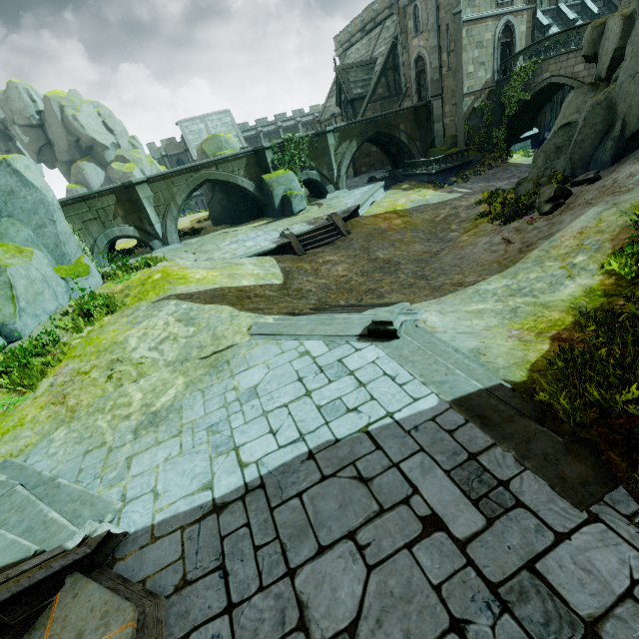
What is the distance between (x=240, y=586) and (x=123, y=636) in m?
1.17

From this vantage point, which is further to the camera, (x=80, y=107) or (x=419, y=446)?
(x=80, y=107)

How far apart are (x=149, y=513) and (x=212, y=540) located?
1270 mm

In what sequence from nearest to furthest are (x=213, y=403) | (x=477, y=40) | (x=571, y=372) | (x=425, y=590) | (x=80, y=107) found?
(x=425, y=590) < (x=571, y=372) < (x=213, y=403) < (x=477, y=40) < (x=80, y=107)

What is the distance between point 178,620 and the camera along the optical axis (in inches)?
138

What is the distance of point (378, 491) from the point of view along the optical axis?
4195 mm

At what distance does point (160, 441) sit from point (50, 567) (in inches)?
89.6

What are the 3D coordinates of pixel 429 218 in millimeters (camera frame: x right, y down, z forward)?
(6653, -6111, 19266)

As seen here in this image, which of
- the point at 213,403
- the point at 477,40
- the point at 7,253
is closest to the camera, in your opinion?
the point at 213,403

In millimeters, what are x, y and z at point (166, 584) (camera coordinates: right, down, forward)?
(-1840, 3183, 3836)

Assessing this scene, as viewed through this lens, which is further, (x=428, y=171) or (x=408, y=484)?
(x=428, y=171)

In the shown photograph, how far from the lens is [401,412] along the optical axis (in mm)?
5219

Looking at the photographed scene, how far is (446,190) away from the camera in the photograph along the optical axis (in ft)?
78.8

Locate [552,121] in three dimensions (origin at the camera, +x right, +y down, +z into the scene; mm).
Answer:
(23601, -20063, 32344)

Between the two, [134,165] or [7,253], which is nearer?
[7,253]

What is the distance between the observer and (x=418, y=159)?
28891mm

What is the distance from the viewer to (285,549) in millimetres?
3863

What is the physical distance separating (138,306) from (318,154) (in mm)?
20328

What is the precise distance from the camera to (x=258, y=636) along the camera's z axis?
321 cm

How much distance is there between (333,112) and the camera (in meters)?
40.4

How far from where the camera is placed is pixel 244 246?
18828mm

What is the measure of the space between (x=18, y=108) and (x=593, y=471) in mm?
66834

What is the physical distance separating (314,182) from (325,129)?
3.86 meters
